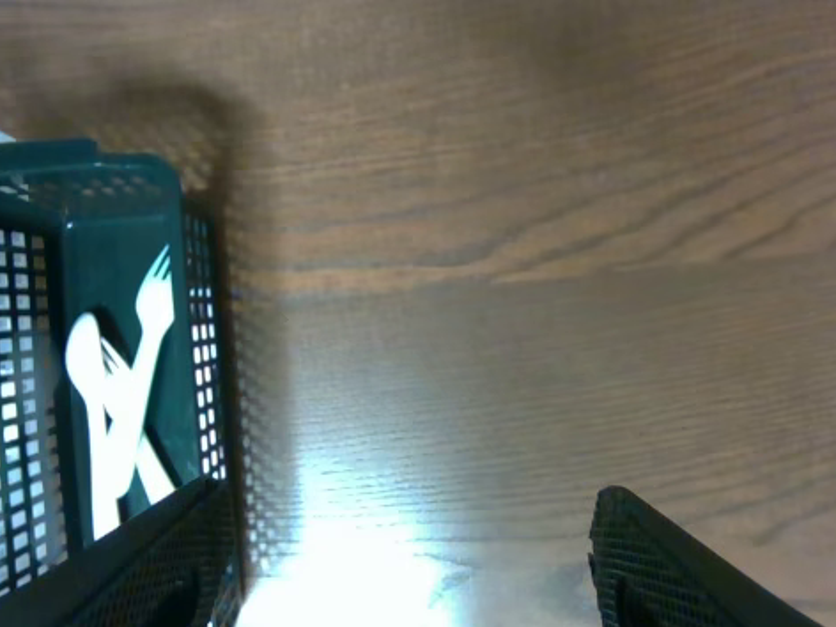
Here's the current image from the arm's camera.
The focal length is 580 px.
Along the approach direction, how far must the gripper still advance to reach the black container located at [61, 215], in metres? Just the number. 0.271
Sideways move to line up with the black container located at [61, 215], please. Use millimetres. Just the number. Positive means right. -215
